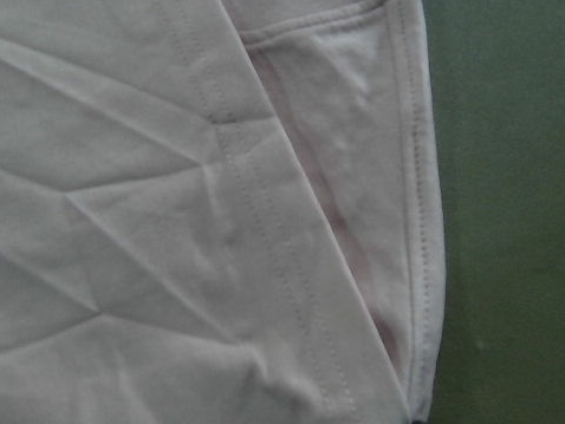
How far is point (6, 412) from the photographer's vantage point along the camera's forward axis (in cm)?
16.5

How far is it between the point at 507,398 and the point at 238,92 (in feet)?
0.40

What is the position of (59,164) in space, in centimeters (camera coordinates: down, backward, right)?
(-1.5, -17.8, -7.2)

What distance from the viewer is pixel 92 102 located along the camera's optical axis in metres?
0.18

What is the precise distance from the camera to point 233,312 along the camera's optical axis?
0.16m

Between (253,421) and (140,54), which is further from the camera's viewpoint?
(140,54)

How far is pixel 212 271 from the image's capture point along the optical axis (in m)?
0.17

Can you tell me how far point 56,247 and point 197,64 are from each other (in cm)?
7.4

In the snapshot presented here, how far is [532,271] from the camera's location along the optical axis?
0.16 m

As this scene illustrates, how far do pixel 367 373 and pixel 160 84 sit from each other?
0.11m

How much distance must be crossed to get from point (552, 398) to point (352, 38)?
0.12 metres

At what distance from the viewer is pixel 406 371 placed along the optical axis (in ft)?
0.50

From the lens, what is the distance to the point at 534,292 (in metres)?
0.16

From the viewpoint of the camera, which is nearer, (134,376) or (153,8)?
(134,376)

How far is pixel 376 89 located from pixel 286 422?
103 millimetres

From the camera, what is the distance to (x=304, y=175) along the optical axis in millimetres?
168

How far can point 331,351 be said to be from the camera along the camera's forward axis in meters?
0.16

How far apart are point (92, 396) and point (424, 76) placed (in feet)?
0.46

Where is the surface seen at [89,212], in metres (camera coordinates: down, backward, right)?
(0.000, -0.174, -0.061)

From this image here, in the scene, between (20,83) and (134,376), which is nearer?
(134,376)

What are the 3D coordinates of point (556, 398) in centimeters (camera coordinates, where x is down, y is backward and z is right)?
(5.2, -15.1, 7.6)
